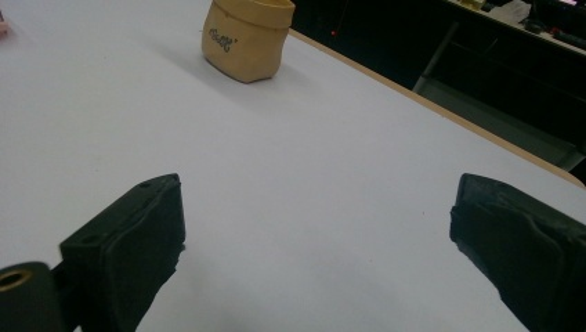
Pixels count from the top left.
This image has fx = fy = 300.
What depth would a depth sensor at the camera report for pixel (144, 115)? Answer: 8.7 in.
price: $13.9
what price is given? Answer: the price given is $13.9.
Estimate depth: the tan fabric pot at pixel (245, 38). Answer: 10.8 in.
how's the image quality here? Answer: it's a bit dim and grainy, with a slightly soft look.
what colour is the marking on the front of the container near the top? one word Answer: black
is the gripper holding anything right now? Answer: no, its jaws are open with nothing between them.
